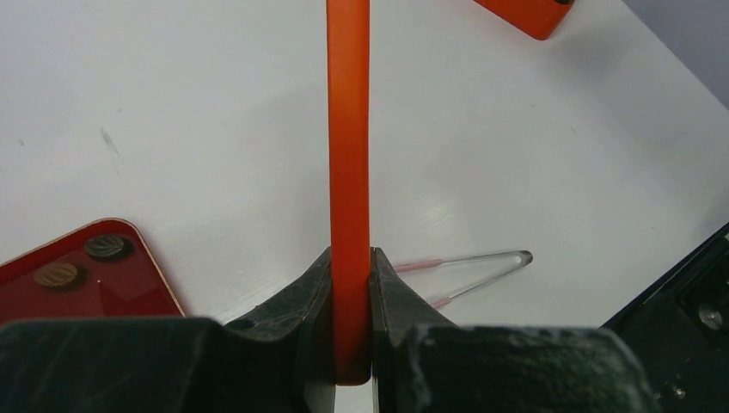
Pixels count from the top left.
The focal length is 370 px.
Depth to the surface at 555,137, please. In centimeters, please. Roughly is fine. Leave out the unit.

51

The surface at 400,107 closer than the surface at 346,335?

Nope.

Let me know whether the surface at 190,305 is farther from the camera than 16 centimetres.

Yep.

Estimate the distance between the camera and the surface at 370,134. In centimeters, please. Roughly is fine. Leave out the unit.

45

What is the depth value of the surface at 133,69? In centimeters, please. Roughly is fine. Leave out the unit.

42

